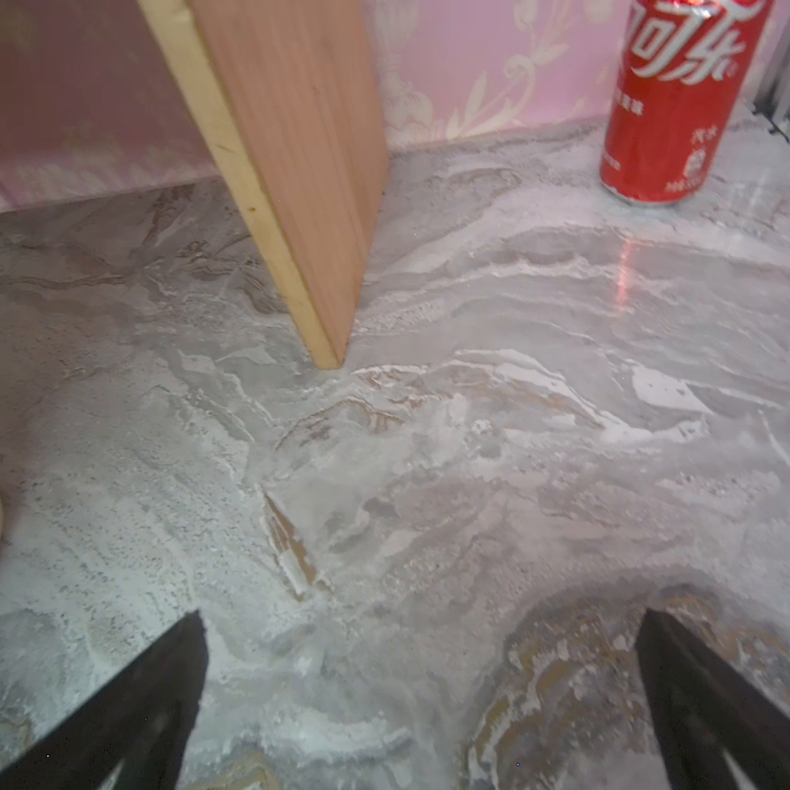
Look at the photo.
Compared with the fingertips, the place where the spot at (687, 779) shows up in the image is lower.
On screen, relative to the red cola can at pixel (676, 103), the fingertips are lower.
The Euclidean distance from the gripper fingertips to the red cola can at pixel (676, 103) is 11.0 inches.
